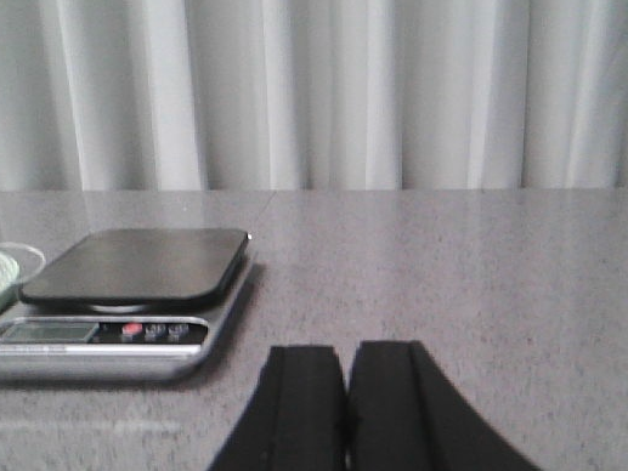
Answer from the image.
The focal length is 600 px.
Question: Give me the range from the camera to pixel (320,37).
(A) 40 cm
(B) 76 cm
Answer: B

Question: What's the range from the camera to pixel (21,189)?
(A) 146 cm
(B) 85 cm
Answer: B

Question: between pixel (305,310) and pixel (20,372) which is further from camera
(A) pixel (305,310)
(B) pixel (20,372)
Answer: A

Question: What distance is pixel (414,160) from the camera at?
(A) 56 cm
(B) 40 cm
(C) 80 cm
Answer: C

